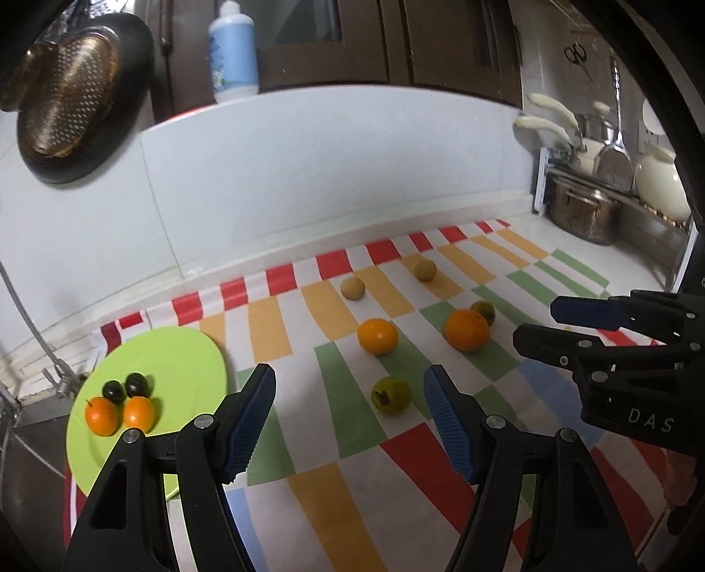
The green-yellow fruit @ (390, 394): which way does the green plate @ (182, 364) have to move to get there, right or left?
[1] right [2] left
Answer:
[1] right
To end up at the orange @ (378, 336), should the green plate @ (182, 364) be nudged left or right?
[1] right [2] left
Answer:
[1] right
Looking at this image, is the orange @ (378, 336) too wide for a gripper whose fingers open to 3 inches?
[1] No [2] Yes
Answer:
[1] No
